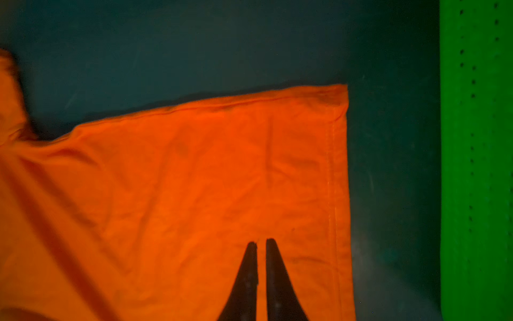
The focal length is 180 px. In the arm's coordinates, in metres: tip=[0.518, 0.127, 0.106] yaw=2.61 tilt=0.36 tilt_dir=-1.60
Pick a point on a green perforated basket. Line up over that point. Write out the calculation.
Green perforated basket: at (463, 253)
Going straight down, the gripper lands at: (269, 192)
Error right in the image ≈ 0.159 m
Error up in the image ≈ -0.033 m
Image right, in the arm's axes = (cos(yaw), sin(yaw)) = (cos(2.61), sin(2.61)) = (-0.862, 0.507)
Image up, in the arm's axes = (-sin(yaw), cos(yaw)) = (-0.507, -0.862)
Move = error right · image right + error up · image up = 0.159 · (-0.862, 0.507) + (-0.033) · (-0.507, -0.862) = (-0.120, 0.109) m
Goal = tip + move = (0.518, 0.127) + (-0.120, 0.109) = (0.398, 0.236) m
Distance to move = √((-0.120)² + 0.109²) = 0.162 m
Lined up before the move (within 0.02 m)? 0.162 ≥ 0.02, so no
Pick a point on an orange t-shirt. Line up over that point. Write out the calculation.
Orange t-shirt: at (136, 204)
Going straight down, the gripper lands at: (269, 192)
Error right in the image ≈ -0.157 m
Error up in the image ≈ -0.024 m
Image right, in the arm's axes = (cos(yaw), sin(yaw)) = (cos(2.61), sin(2.61)) = (-0.862, 0.507)
Image up, in the arm's axes = (-sin(yaw), cos(yaw)) = (-0.507, -0.862)
Move = error right · image right + error up · image up = -0.157 · (-0.862, 0.507) + (-0.024) · (-0.507, -0.862) = (0.148, -0.059) m
Goal = tip + move = (0.518, 0.127) + (0.148, -0.059) = (0.666, 0.068) m
Distance to move = √(0.148² + (-0.059)²) = 0.159 m
Lined up before the move (within 0.02 m)? 0.159 ≥ 0.02, so no
